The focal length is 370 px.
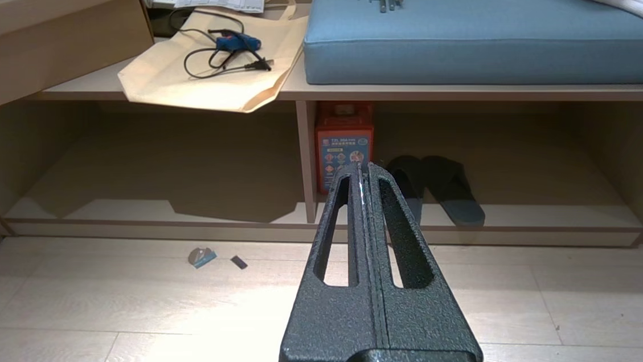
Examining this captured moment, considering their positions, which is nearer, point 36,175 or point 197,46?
point 197,46

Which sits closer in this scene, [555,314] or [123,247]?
[555,314]

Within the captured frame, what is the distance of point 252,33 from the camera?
879 millimetres

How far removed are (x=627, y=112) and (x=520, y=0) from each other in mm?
470

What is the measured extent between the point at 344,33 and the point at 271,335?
0.61m

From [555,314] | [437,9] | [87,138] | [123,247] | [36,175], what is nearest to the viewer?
[437,9]

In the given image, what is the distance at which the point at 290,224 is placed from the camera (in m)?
0.91

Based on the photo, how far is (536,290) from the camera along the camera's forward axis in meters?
0.82

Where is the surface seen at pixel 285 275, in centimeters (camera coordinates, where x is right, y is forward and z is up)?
(-8.4, 88.6, -22.4)

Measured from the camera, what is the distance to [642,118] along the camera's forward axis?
0.87 m

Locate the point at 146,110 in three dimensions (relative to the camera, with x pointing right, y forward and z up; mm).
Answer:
(-589, 1282, 237)

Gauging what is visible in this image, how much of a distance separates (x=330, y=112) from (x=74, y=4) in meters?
0.54

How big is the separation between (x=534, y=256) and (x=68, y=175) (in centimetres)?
125.9

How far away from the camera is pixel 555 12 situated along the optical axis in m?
0.66

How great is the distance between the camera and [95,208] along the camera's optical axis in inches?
38.20

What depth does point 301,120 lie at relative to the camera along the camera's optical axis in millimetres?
715

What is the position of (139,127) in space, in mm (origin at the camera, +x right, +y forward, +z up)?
(-584, 1218, 170)

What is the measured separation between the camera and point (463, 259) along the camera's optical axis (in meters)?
0.90

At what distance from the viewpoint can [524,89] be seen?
658 millimetres

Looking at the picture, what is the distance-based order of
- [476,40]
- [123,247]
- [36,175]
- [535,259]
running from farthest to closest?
[36,175] → [123,247] → [535,259] → [476,40]

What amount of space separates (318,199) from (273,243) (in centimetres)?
16.1

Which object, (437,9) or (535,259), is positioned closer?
(437,9)

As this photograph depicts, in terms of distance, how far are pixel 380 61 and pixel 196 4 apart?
0.54m
